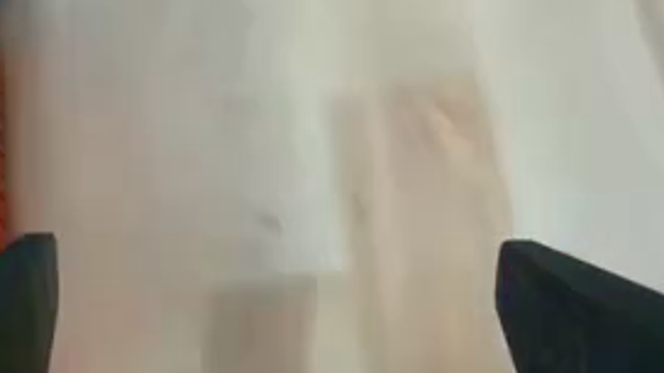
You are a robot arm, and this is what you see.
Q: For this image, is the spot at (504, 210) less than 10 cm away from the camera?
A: No
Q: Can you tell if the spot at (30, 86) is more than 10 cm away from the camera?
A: Yes
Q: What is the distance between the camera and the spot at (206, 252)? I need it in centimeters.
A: From the viewpoint of this photo, the spot at (206, 252) is 22.2 cm away.
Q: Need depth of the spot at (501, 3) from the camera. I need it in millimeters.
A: Measured from the camera, the spot at (501, 3) is 228 mm away.
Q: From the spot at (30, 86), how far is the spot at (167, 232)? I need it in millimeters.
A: The spot at (30, 86) and the spot at (167, 232) are 69 mm apart.
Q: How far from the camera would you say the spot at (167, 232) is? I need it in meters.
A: The spot at (167, 232) appears at a camera distance of 0.224 m.
